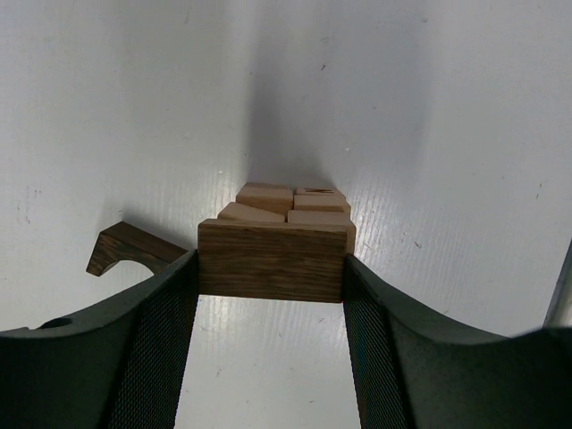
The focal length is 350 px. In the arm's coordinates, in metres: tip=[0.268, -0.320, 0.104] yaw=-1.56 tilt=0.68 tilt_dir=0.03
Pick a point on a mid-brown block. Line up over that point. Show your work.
Mid-brown block: at (248, 259)
Spot straight below the gripper: (270, 258)
Offset right in the image: about -0.008 m
Offset up in the image: about 0.002 m
Image right, in the arm's axes = (cos(yaw), sin(yaw)) = (cos(-1.56), sin(-1.56)) = (0.011, -1.000)
Image up, in the arm's axes = (-sin(yaw), cos(yaw)) = (1.000, 0.011)
Move = offset right * image right + offset up * image up = -0.008 * (0.011, -1.000) + 0.002 * (1.000, 0.011) = (0.002, 0.008) m
Goal = tip + move = (0.268, -0.320) + (0.002, 0.008) = (0.270, -0.312) m
Distance to move = sqrt(0.002^2 + 0.008^2) = 0.008 m
Already lined up (within 0.02 m)? 0.008 < 0.02, so yes
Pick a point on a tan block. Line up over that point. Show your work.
Tan block: at (310, 203)
Spot straight below the gripper: (270, 258)
Offset right in the image: about 0.018 m
Offset up in the image: about 0.017 m
Image right, in the arm's axes = (cos(yaw), sin(yaw)) = (cos(-1.56), sin(-1.56)) = (0.011, -1.000)
Image up, in the arm's axes = (-sin(yaw), cos(yaw)) = (1.000, 0.011)
Move = offset right * image right + offset up * image up = 0.018 * (0.011, -1.000) + 0.017 * (1.000, 0.011) = (0.017, -0.018) m
Goal = tip + move = (0.268, -0.320) + (0.017, -0.018) = (0.285, -0.338) m
Distance to move = sqrt(0.017^2 + (-0.018)^2) = 0.025 m
Already lined up (within 0.02 m)? 0.025 >= 0.02, so no
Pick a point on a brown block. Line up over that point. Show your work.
Brown block: at (235, 212)
Spot straight below the gripper: (270, 258)
Offset right in the image: about -0.018 m
Offset up in the image: about 0.016 m
Image right, in the arm's axes = (cos(yaw), sin(yaw)) = (cos(-1.56), sin(-1.56)) = (0.011, -1.000)
Image up, in the arm's axes = (-sin(yaw), cos(yaw)) = (1.000, 0.011)
Move = offset right * image right + offset up * image up = -0.018 * (0.011, -1.000) + 0.016 * (1.000, 0.011) = (0.016, 0.018) m
Goal = tip + move = (0.268, -0.320) + (0.016, 0.018) = (0.284, -0.302) m
Distance to move = sqrt(0.016^2 + 0.018^2) = 0.024 m
Already lined up (within 0.02 m)? 0.024 >= 0.02, so no
